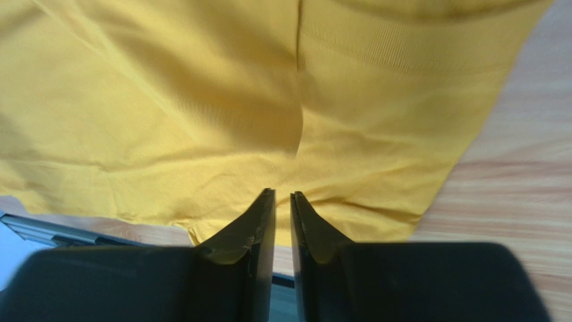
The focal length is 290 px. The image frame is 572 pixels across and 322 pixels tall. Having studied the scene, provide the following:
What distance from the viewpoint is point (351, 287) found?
0.110 feet

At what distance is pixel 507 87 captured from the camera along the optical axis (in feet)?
0.403

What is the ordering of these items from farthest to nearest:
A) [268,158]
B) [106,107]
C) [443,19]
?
[106,107] → [268,158] → [443,19]

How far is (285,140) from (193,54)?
72mm

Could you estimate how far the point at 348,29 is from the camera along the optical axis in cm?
12.7

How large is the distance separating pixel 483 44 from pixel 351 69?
53 mm

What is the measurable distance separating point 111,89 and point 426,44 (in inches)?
8.44

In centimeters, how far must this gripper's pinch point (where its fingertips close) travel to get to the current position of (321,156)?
4.7

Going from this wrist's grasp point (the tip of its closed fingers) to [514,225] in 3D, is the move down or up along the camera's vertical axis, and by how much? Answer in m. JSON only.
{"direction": "down", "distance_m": 0.021}

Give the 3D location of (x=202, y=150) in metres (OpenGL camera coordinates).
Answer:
(-0.063, 0.007, -0.227)

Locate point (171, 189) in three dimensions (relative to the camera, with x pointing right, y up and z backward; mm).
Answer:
(-109, -29, -285)

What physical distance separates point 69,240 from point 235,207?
18.50 inches

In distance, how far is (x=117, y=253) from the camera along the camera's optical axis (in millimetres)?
34

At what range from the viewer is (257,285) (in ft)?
0.260

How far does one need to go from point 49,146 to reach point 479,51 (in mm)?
400

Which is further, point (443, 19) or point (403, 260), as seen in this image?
point (443, 19)

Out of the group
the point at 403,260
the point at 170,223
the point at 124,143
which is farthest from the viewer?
the point at 170,223

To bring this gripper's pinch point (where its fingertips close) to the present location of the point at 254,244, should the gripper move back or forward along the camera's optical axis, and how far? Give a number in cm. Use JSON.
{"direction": "back", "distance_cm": 7.1}

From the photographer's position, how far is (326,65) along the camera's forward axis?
0.466 feet

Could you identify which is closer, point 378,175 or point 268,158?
point 378,175

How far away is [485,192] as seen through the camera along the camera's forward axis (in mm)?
160

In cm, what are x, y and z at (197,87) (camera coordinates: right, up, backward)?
(-5.0, 4.3, -17.0)

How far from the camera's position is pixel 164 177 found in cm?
27.4

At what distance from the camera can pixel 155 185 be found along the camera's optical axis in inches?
11.48

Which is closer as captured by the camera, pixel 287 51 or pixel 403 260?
pixel 403 260

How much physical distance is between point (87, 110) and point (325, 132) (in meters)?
0.212

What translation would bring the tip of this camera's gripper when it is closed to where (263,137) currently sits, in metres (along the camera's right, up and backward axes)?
(-0.011, 0.031, -0.030)
